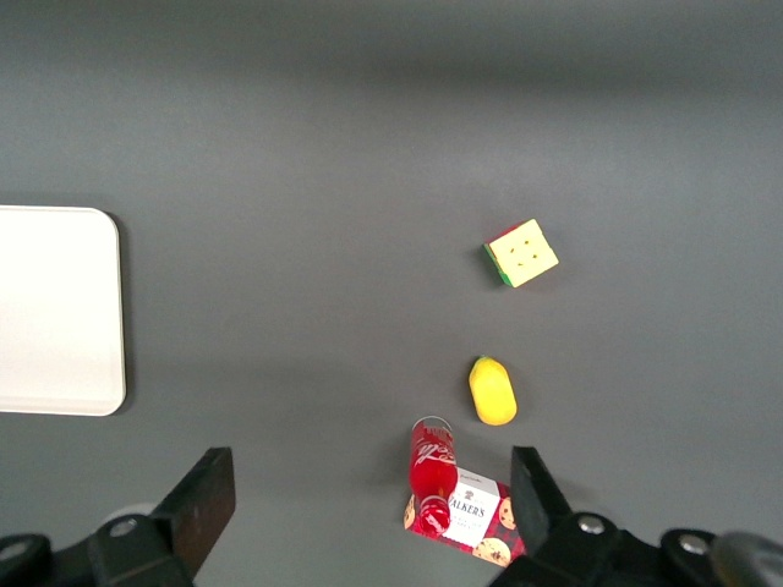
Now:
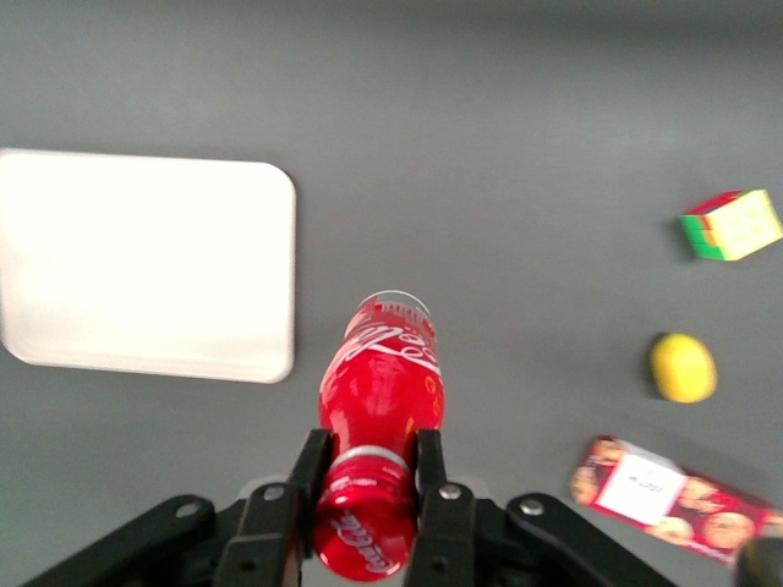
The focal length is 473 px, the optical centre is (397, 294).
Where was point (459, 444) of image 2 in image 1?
[293, 472]
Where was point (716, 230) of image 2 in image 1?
[499, 259]
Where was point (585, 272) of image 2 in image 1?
[398, 301]
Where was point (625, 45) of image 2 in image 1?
[416, 89]
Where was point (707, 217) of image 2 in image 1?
[491, 246]
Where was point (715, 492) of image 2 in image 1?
hidden
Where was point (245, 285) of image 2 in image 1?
[79, 323]
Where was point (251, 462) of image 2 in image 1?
[94, 497]
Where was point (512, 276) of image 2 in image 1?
[329, 308]
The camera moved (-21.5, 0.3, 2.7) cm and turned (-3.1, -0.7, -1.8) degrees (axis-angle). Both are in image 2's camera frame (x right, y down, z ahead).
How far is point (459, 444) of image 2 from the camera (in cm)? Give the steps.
In image 1: (293, 472)
Lens distortion: small
Corrected for the turn = (293, 472) rotated by (3.1, 0.7, 1.8) degrees = (296, 440)
Parallax in x = 296 − 459 = -163 px
Pixels from centre = 296 − 397 = -101 px
Depth = (focal length × move right − pixels from centre × move ahead) / parallax = (473 × (-21.5) − (-101) × 2.7) / (-163) = (-10169.5 − (-272.7)) / (-163) = -9896.8 / (-163) = 60.7 cm
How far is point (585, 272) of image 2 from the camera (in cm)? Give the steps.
In image 1: (398, 301)
Lens distortion: small
Corrected for the turn = (398, 301) rotated by (3.1, 0.7, 1.8) degrees = (404, 276)
Parallax in x = 404 − 585 = -181 px
Pixels from centre = 404 − 397 = 7 px
Depth = (focal length × move right − pixels from centre × move ahead) / parallax = (473 × (-21.5) − 7 × 2.7) / (-181) = (-10169.5 − 18.9) / (-181) = -10188.4 / (-181) = 56.3 cm
